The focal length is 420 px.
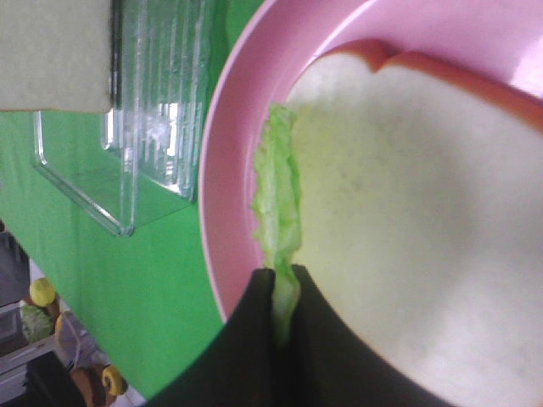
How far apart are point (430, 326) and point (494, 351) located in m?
0.019

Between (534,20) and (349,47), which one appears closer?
(534,20)

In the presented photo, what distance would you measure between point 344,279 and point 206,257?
0.245ft

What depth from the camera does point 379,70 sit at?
135 mm

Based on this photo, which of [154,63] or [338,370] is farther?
[154,63]

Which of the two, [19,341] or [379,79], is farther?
[19,341]

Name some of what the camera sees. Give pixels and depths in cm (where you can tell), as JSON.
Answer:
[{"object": "bread", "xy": [406, 211], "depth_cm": 13.3}, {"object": "lettuce", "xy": [275, 238]}]

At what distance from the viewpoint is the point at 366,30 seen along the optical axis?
0.504 feet

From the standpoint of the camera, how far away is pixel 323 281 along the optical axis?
0.163 m

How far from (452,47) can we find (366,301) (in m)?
0.089

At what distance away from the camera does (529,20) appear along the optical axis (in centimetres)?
12.1

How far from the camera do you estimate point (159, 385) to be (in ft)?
1.128

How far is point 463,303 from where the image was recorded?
0.126 m

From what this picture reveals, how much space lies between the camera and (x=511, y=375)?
4.77 inches

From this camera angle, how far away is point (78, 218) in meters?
0.395

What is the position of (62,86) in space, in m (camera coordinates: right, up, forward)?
(-0.134, 0.065, 0.272)

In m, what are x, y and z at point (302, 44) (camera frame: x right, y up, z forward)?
(0.012, 0.056, 0.166)

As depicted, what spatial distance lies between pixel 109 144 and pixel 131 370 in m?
0.200
